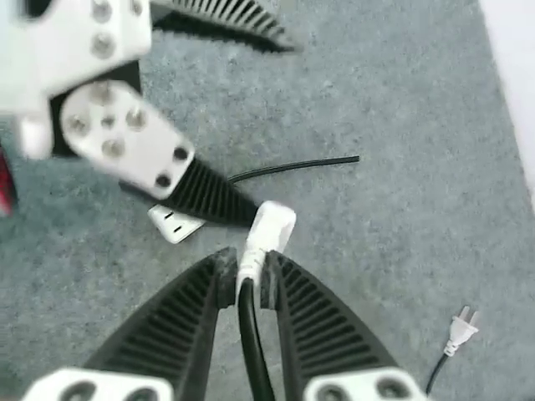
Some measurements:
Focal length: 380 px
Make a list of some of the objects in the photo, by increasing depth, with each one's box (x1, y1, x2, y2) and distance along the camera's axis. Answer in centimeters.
- black cable: [237, 278, 275, 401], 11.3 cm
- white two-prong plug: [237, 200, 296, 294], 14.3 cm
- white power strip: [148, 206, 205, 244], 27.3 cm
- black cable: [229, 155, 359, 183], 33.3 cm
- white two-prong plug: [444, 306, 479, 357], 37.5 cm
- black cable: [425, 353, 449, 395], 37.9 cm

